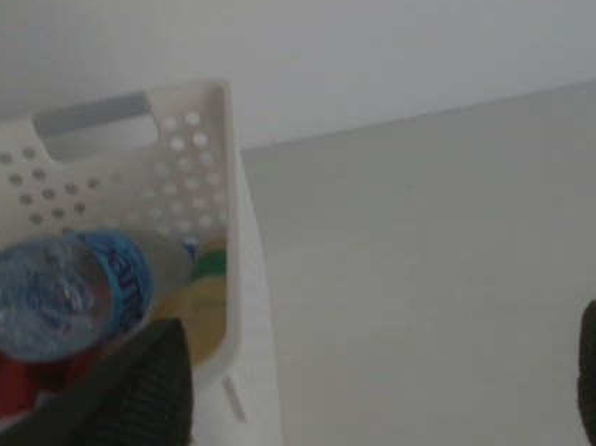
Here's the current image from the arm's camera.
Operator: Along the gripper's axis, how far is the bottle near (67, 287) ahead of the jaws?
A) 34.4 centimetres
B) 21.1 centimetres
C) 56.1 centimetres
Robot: B
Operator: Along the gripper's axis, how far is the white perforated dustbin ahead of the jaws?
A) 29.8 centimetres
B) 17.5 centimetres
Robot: A
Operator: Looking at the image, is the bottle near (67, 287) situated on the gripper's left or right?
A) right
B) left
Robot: B
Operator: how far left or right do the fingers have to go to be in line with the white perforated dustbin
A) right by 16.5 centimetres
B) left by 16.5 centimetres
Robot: B
